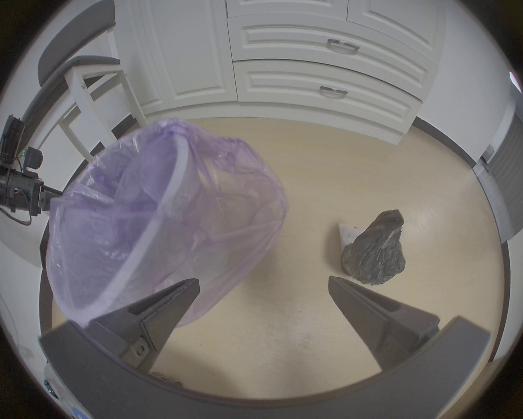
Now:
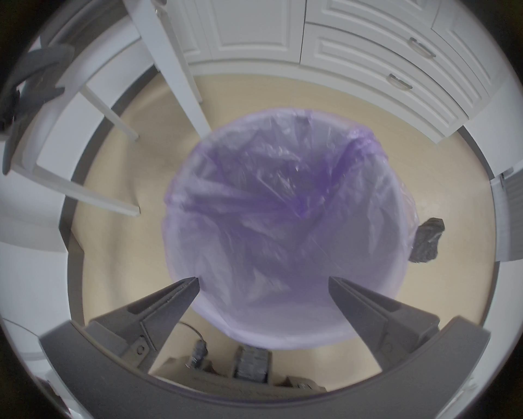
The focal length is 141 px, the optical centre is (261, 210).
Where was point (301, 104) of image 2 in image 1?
[238, 137]
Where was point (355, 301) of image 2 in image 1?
on the gripper
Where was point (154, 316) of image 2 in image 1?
on the gripper
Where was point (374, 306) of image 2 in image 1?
on the gripper
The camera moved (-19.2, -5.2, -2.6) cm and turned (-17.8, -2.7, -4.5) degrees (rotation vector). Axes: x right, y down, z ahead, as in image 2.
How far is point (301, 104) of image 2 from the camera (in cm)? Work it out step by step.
Same point in image 1: (238, 137)
Lens distortion: too large to triangulate
Depth ≈ 44.0 cm
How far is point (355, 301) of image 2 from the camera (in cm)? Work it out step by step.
Same point in image 1: it moves with the camera, so can't triangulate
Depth ≈ 6.0 cm
